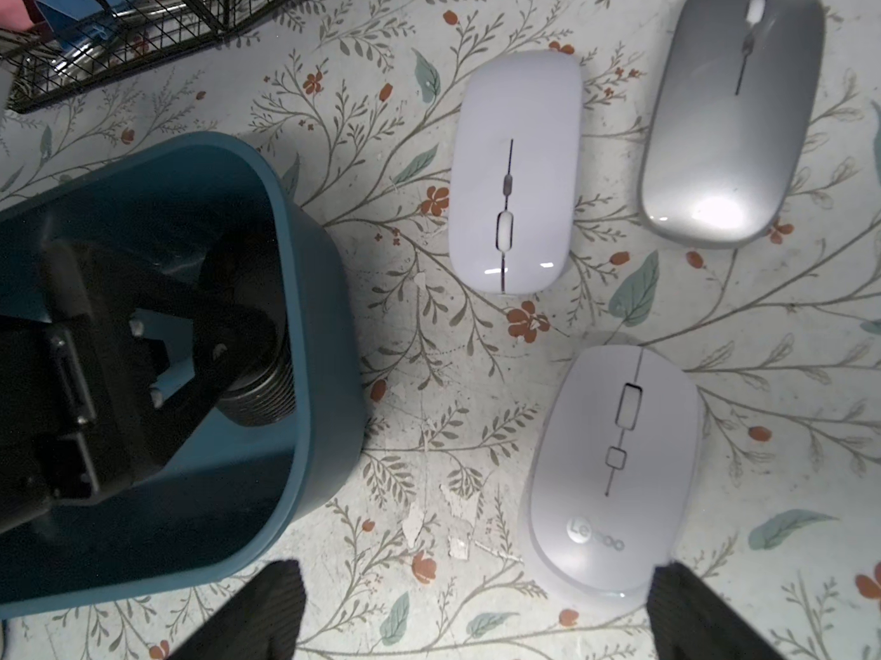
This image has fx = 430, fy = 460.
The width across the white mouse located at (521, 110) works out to 0.057 m.
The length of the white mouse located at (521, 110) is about 0.110 m.
